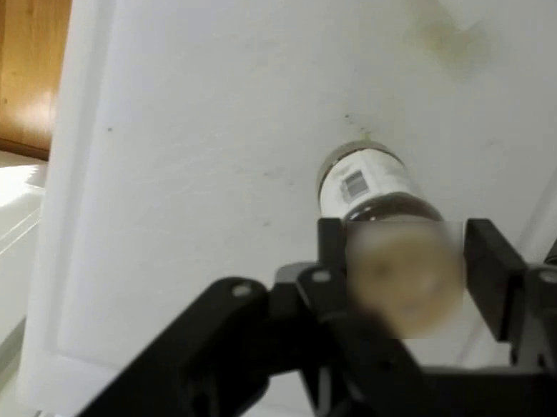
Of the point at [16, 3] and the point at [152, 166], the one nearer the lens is the point at [152, 166].
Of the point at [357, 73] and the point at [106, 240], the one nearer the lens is the point at [357, 73].
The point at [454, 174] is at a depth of 28.5 cm.
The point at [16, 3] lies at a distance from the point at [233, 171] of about 117.5 cm.
